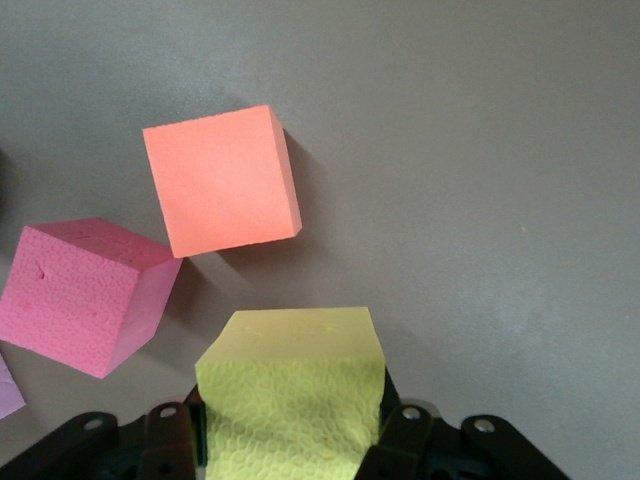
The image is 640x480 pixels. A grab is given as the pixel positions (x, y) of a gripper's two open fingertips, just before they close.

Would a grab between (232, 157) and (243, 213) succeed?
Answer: No

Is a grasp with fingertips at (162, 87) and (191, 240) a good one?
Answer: No

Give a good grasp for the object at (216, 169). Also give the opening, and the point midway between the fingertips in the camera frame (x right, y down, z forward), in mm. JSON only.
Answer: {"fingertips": [[224, 108], [252, 260]], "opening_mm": 83, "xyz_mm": [-46, -32, 210]}

